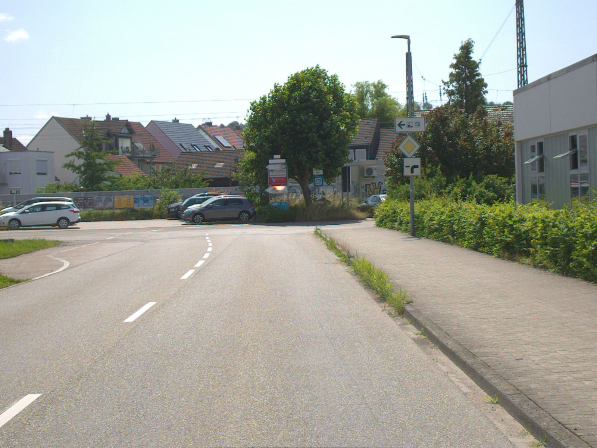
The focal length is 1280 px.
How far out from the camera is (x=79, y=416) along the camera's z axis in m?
9.02

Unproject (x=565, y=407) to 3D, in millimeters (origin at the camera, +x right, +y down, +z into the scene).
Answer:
(1794, 1225, 8598)

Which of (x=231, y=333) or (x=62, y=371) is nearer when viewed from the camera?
(x=62, y=371)

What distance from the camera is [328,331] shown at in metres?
15.0

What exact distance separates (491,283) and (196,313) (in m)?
5.07

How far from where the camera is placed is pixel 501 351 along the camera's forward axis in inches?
463

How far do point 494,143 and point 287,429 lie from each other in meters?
47.5

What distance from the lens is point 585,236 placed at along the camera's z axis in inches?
776

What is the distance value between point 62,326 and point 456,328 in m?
5.20

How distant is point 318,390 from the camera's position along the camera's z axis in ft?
33.9

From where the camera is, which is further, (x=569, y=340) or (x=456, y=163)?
(x=456, y=163)

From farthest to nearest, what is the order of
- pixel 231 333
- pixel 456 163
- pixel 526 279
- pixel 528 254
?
pixel 456 163 → pixel 528 254 → pixel 526 279 → pixel 231 333

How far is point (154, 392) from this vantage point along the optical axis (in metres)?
10.2

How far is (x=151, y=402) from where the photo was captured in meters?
9.65

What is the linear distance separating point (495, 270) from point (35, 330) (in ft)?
31.6

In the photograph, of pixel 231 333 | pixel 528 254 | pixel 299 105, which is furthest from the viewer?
pixel 299 105

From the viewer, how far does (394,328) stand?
1520 cm

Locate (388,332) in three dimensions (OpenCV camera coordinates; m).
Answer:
(1.05, 1.24, 14.81)

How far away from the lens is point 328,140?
73.9 meters

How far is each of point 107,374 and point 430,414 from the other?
3.33 m

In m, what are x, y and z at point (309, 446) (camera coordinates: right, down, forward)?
(0.07, 1.38, 7.99)

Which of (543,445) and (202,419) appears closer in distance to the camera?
(543,445)

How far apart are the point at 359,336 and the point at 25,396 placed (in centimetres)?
523
